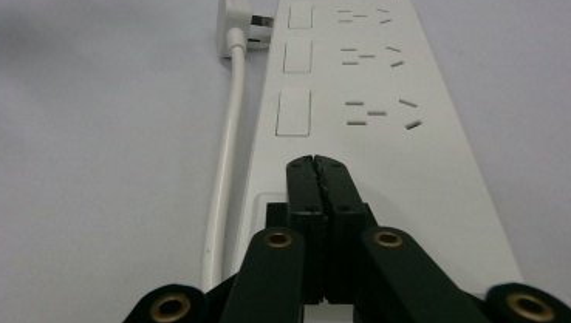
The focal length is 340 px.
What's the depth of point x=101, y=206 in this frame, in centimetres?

14.9

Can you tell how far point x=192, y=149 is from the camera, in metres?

0.170

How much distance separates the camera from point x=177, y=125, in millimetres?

181

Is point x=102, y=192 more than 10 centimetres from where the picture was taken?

Yes

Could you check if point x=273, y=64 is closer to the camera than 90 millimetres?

No

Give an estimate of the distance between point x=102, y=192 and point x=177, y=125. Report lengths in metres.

0.050

